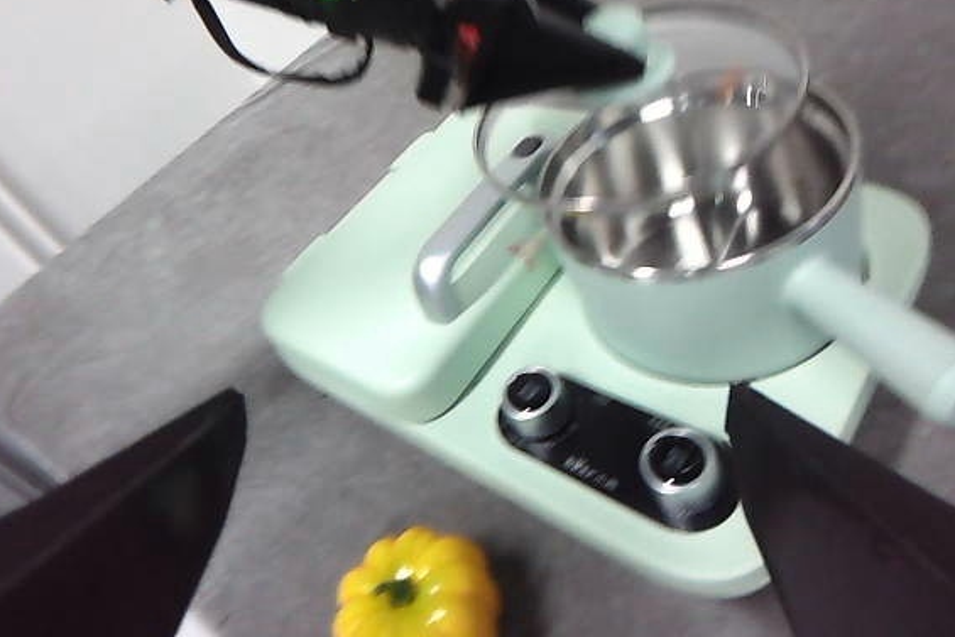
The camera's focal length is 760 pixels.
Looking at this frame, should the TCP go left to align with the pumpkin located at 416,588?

Yes

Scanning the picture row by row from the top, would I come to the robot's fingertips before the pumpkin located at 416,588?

Yes

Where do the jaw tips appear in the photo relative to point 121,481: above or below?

Above

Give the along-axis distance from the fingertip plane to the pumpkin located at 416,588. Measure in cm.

17.6 cm

